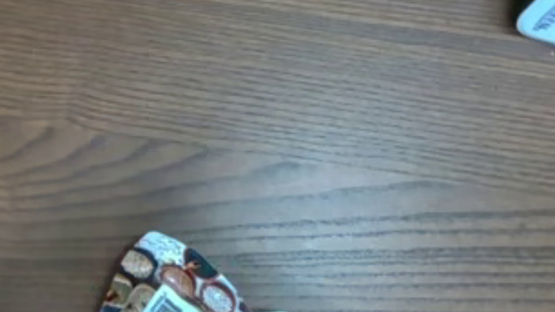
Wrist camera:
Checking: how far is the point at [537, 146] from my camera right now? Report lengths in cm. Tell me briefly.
37.5 centimetres or so.
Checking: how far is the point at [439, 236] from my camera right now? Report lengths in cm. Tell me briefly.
35.9 centimetres or so.
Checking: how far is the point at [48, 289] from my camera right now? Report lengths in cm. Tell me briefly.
32.5 centimetres or so.
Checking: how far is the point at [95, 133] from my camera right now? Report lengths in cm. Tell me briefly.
34.3 centimetres or so.
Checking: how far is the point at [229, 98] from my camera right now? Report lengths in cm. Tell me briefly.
35.6 centimetres or so.
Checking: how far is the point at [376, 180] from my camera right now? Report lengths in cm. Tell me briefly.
35.9 centimetres or so.
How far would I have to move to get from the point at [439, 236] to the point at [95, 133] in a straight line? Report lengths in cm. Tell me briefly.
About 21.3 centimetres.
